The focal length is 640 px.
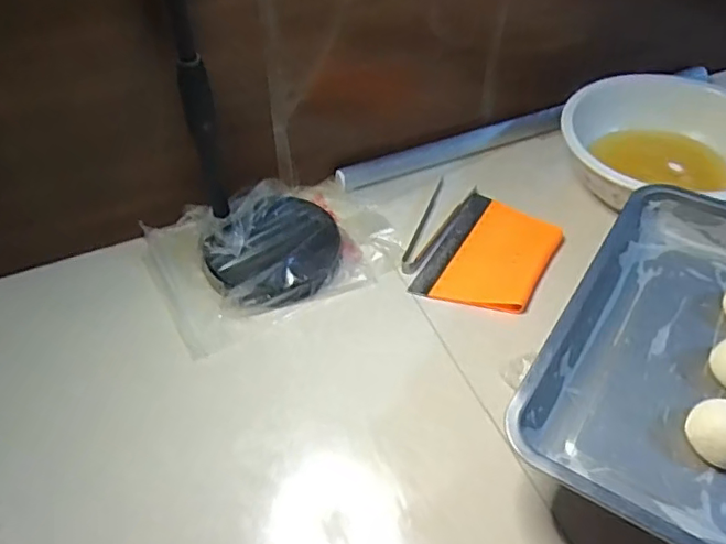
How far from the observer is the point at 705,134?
2.886 ft

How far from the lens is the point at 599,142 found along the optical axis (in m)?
0.887

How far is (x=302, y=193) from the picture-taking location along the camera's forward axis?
0.876m

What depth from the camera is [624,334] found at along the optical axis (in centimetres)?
63.9

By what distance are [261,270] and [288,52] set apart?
0.859ft

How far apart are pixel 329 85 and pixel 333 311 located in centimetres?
30.8

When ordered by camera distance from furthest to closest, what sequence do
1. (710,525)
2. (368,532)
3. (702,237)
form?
(702,237) > (368,532) > (710,525)

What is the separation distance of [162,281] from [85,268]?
0.096 metres

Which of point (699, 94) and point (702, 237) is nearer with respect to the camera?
point (702, 237)

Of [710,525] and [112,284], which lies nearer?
[710,525]

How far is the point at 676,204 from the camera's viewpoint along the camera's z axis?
739mm

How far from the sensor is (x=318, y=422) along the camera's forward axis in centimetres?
64.7

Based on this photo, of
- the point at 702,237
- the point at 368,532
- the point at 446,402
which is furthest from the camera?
the point at 702,237

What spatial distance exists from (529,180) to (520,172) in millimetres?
21

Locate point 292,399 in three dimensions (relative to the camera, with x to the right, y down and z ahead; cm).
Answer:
(-7.4, 13.3, 66.5)

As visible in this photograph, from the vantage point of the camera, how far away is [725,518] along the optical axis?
0.514 metres

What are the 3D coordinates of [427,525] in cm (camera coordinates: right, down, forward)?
(5.7, 22.3, 56.4)

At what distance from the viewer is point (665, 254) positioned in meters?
0.715

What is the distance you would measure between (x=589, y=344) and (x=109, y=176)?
2.508ft

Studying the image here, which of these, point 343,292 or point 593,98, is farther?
point 593,98

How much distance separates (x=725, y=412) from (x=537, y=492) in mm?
170

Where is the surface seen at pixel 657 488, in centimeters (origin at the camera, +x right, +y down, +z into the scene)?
(24.0, 17.7, 53.4)

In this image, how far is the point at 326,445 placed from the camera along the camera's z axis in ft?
2.063
